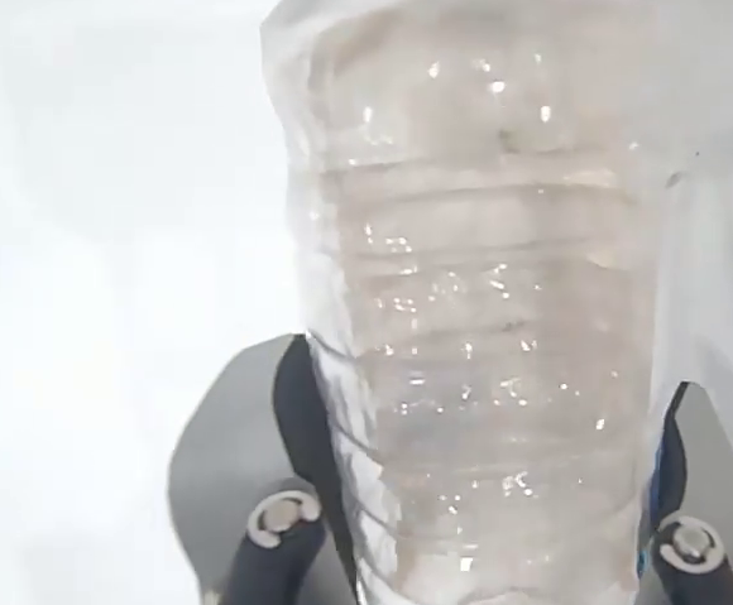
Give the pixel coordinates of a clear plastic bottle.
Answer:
[480, 292]

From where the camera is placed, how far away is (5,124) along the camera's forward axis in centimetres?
14.8

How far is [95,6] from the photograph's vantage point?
5.29 inches

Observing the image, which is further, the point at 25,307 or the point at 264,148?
the point at 25,307

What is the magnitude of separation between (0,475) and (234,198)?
117mm

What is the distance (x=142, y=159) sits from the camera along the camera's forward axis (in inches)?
5.67

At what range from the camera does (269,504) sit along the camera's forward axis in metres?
0.096

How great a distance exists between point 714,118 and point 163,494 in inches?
6.75

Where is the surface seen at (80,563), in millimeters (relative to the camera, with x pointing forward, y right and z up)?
(201, -91, -83)

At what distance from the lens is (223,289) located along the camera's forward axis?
0.152 m

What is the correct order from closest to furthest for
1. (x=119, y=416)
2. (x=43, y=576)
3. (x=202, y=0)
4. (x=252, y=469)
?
1. (x=252, y=469)
2. (x=202, y=0)
3. (x=119, y=416)
4. (x=43, y=576)

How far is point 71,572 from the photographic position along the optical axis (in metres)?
0.204

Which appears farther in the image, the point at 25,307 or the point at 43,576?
the point at 43,576

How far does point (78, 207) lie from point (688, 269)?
0.136 meters

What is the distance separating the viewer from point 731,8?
0.107 m

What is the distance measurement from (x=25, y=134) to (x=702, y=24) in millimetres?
140

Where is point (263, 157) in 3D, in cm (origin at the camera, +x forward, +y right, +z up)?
(13.8, -2.1, 3.0)

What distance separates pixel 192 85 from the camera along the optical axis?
13.6 centimetres
